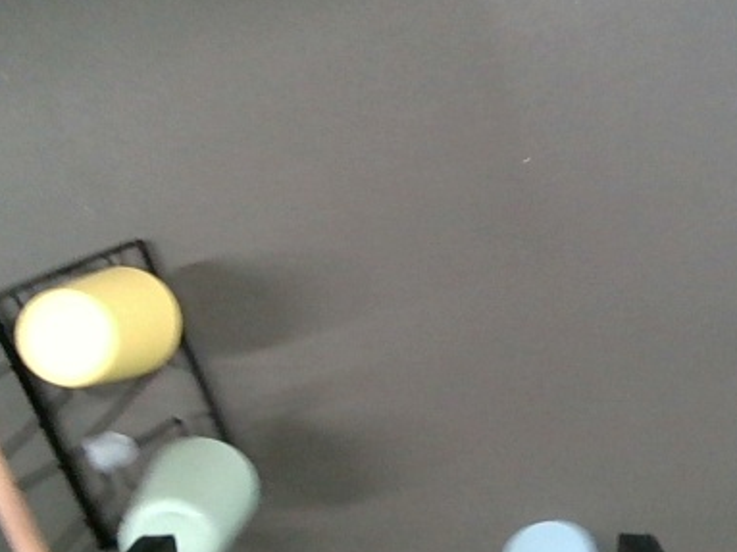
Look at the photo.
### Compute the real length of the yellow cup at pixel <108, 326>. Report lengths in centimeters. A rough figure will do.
Approx. 11cm.

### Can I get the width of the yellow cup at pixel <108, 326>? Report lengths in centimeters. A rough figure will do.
Approx. 6cm.

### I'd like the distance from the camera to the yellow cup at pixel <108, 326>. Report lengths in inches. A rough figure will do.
Approx. 17in.

